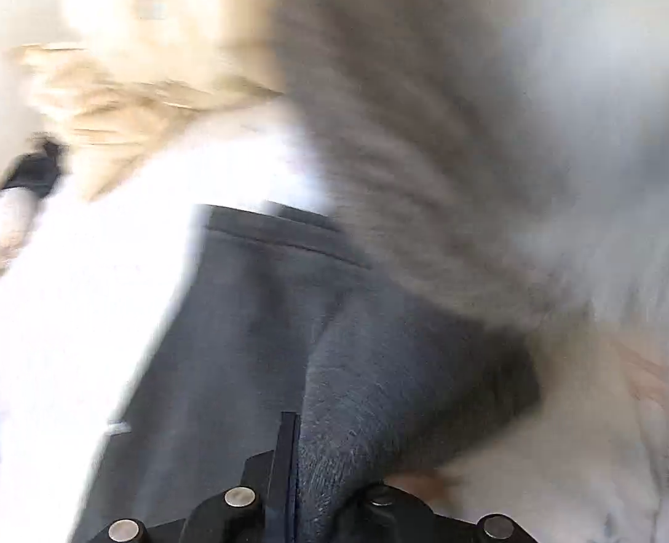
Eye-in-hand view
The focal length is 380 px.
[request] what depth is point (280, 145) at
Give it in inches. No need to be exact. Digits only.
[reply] 13
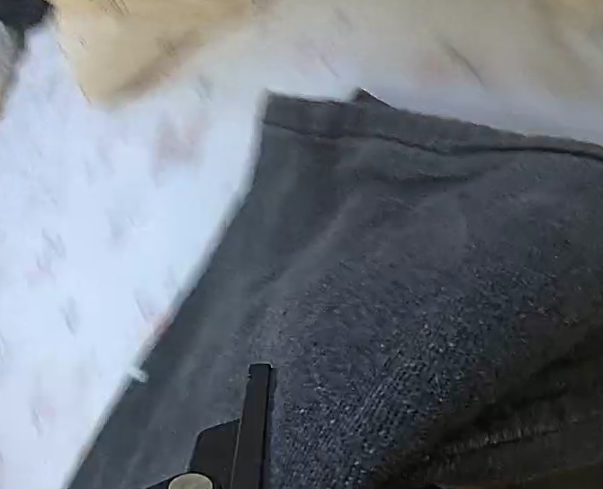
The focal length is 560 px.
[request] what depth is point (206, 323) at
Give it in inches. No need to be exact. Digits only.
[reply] 10
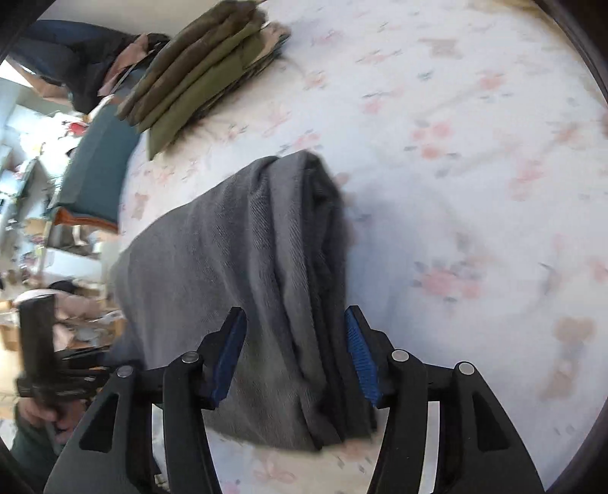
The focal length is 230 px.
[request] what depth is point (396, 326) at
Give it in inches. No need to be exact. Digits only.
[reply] 6
